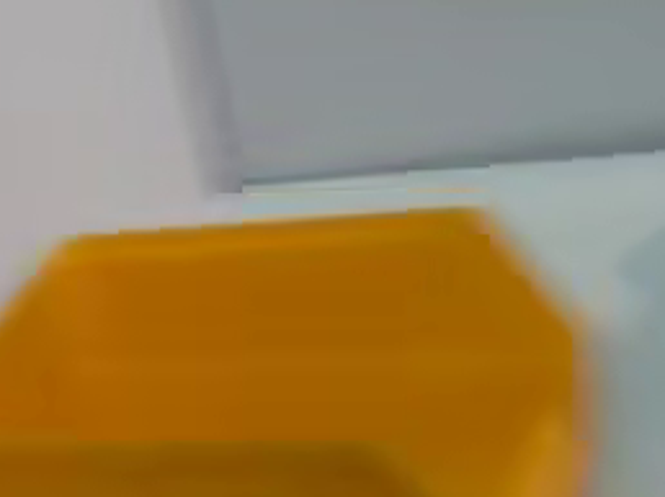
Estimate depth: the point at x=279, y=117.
91.8 centimeters.
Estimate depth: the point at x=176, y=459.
50.6 centimeters.
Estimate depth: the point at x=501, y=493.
54.1 centimeters.
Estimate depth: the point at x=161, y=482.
51.5 centimeters.
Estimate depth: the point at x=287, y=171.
93.6 centimeters.
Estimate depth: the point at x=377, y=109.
89.9 centimeters.
